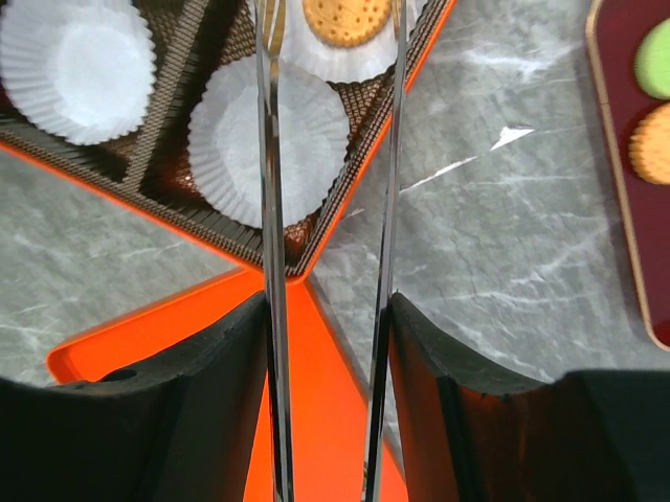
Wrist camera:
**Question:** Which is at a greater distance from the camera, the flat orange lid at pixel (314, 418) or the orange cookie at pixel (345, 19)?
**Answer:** The flat orange lid.

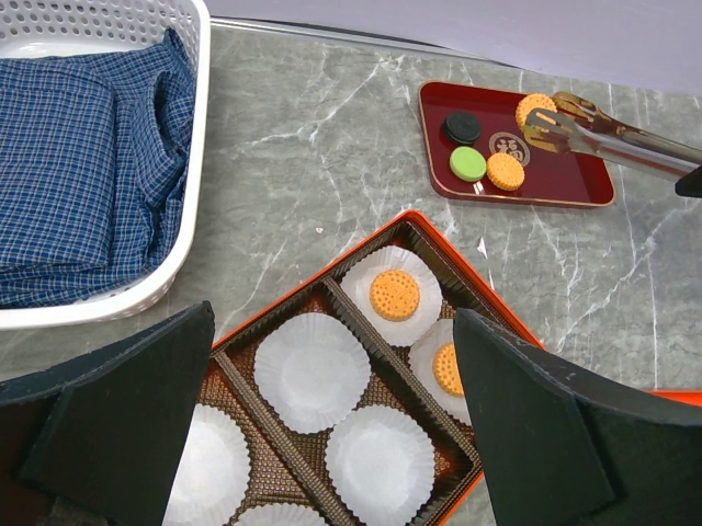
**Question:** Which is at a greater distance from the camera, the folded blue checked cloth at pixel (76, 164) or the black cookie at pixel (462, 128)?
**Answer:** The black cookie.

